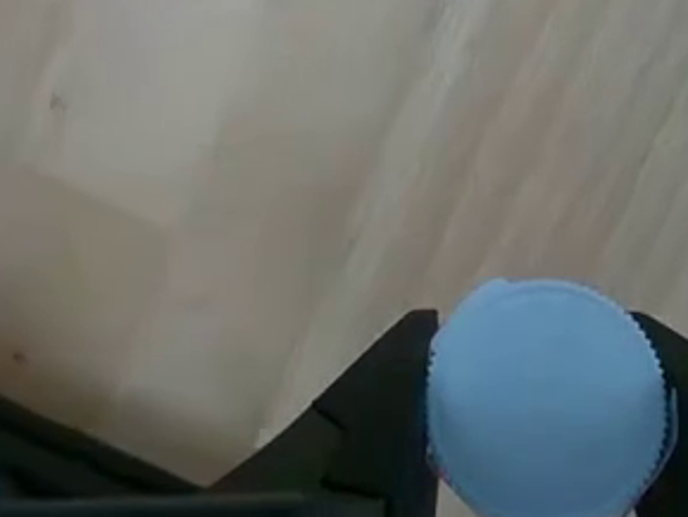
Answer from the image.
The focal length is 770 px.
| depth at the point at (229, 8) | 18.9cm. |
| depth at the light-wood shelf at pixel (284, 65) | 18.9cm. |
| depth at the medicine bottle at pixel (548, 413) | 8.0cm. |
